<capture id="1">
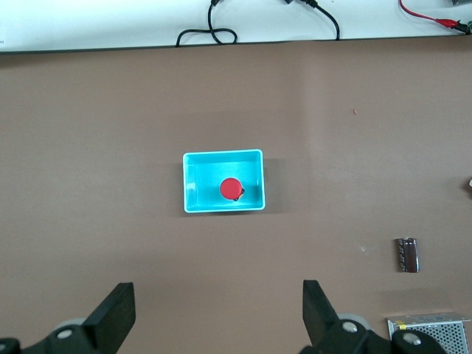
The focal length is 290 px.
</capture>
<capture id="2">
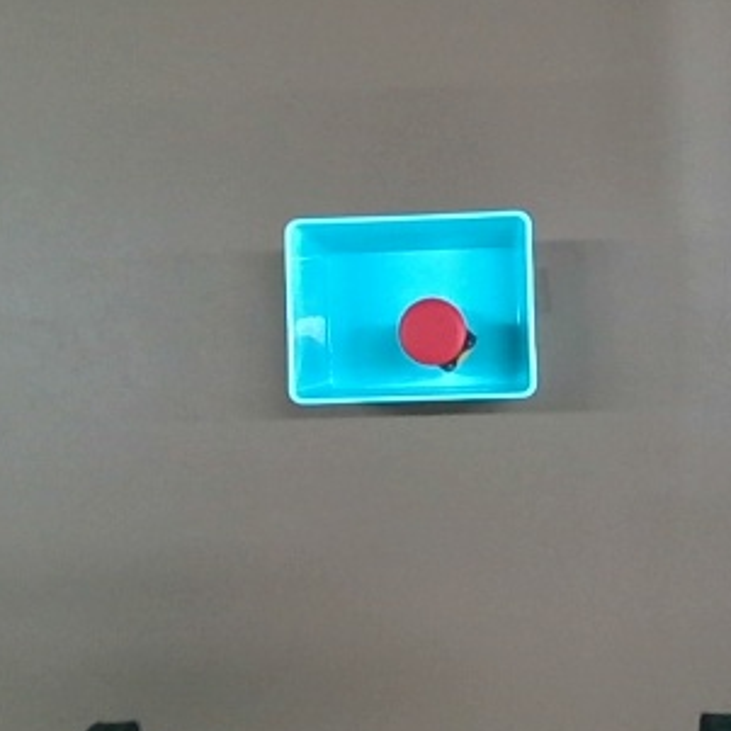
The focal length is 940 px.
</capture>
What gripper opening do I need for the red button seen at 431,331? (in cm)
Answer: 4.3
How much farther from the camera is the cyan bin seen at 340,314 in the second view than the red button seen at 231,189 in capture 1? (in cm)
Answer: 11.6
